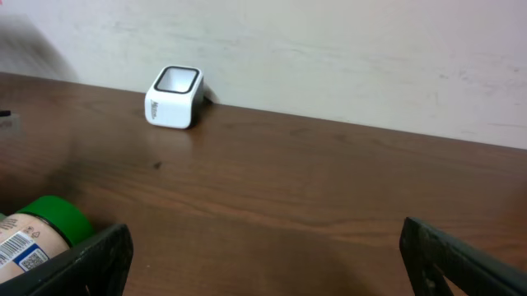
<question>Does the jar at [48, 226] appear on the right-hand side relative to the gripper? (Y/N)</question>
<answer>N</answer>
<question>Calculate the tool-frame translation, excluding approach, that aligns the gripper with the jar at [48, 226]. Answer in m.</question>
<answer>left: 0.17 / down: 0.08</answer>
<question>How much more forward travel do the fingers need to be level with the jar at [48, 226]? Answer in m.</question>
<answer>0.10</answer>
